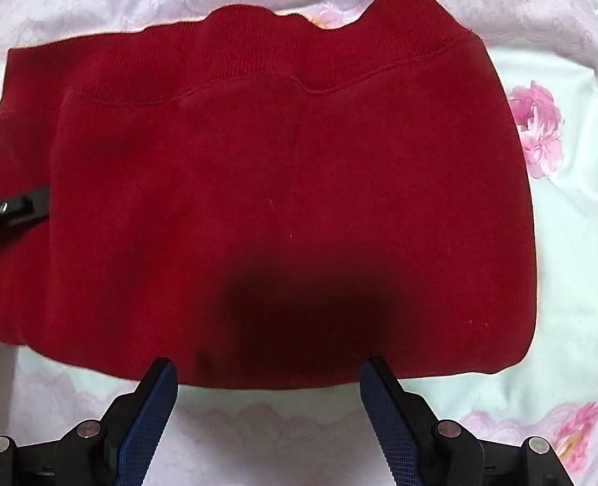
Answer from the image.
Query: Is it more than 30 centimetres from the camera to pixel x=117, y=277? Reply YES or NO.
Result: NO
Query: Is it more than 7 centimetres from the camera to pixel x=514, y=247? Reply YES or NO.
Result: YES
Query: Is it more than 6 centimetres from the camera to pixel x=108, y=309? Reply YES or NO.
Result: YES
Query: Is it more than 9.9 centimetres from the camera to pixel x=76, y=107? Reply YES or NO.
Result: YES
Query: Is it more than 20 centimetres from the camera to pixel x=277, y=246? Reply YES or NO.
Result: NO
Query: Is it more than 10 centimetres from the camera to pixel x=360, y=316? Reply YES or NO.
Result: YES
